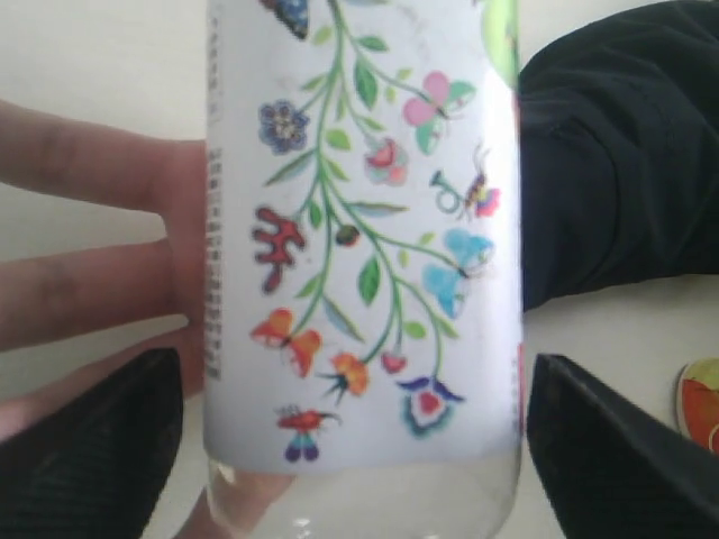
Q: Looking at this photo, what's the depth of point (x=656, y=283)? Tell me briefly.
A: Looking through the camera, point (x=656, y=283) is about 350 millimeters away.
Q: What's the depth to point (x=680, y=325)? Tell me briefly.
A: The z-distance from the camera to point (x=680, y=325) is 353 millimeters.
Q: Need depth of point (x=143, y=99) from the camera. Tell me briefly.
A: Along the camera's viewing axis, point (x=143, y=99) is 212 millimeters out.
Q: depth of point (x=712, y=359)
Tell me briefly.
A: Point (x=712, y=359) appears at a camera distance of 350 millimeters.
